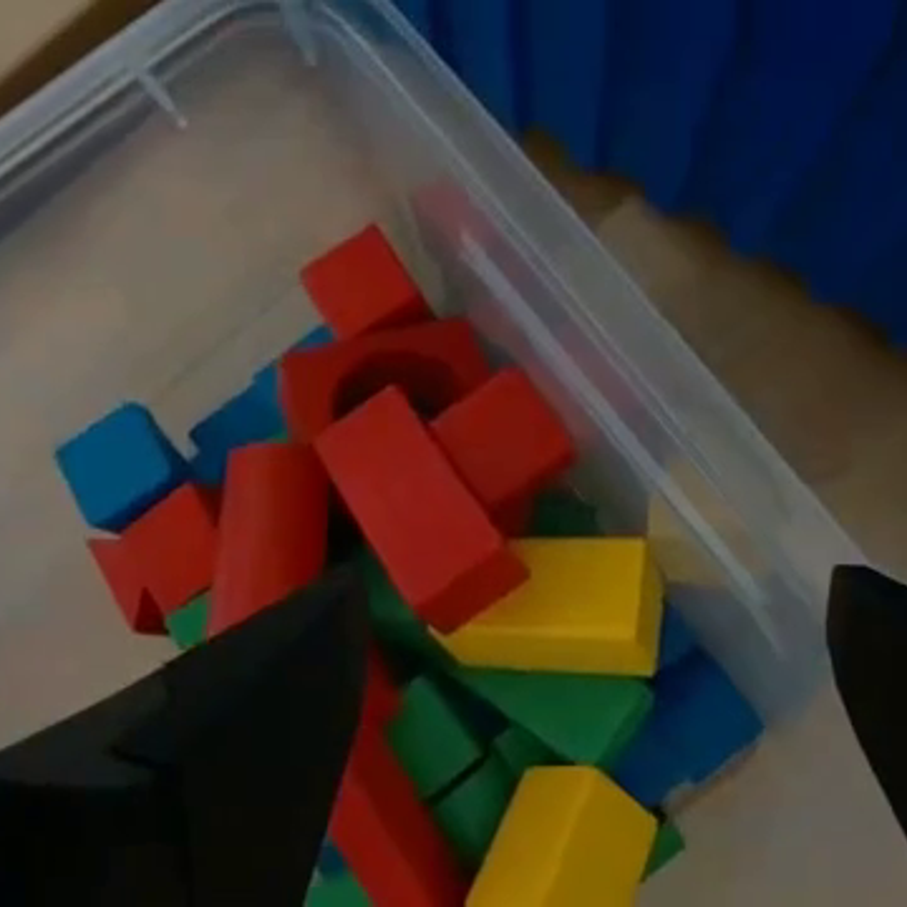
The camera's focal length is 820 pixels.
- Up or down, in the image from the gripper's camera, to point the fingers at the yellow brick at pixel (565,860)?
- down
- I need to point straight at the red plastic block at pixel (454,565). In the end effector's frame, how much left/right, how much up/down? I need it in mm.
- left: 31 mm and down: 42 mm
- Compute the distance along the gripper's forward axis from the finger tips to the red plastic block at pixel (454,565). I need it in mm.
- 92 mm
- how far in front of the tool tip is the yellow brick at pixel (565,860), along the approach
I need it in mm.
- 61 mm
